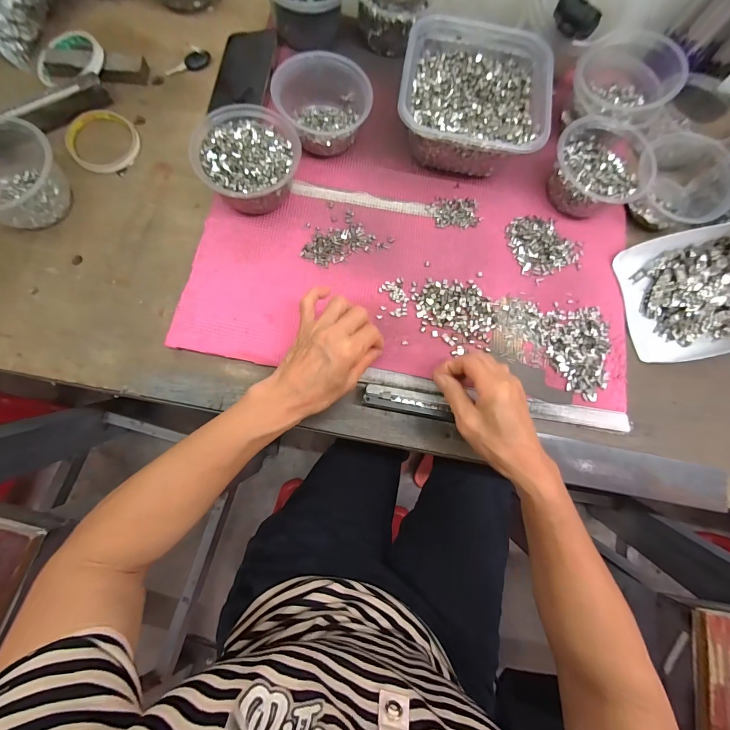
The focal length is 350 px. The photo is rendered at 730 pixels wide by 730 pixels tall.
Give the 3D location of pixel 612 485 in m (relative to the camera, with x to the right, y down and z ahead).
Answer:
(0.277, 0.135, 0.391)

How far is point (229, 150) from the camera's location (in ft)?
1.24

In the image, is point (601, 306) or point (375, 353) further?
point (601, 306)

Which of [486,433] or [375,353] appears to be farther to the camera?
[375,353]

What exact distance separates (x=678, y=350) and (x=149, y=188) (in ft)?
2.23

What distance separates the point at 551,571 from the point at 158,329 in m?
0.46

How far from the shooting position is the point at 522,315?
1.374 ft

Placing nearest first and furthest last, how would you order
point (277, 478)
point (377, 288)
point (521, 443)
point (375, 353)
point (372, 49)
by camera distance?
point (521, 443) → point (375, 353) → point (377, 288) → point (372, 49) → point (277, 478)

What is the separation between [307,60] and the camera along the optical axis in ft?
1.30

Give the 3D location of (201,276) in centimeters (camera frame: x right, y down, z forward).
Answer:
(-18.7, -10.1, 40.1)

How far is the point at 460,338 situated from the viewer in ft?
1.34

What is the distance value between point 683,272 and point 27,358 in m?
0.76

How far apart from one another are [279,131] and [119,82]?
0.26m

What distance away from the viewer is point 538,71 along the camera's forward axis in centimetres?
42.3

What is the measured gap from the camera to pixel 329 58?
0.40m

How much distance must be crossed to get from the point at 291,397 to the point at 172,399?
0.16m

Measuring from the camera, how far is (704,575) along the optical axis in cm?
69.0

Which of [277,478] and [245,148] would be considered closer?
[245,148]

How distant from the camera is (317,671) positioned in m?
0.26

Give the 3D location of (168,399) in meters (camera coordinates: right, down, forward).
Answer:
(-0.217, 0.038, 0.385)

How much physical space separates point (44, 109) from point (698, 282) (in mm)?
810

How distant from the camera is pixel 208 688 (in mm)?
224

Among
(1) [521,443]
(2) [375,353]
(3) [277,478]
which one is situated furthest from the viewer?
(3) [277,478]
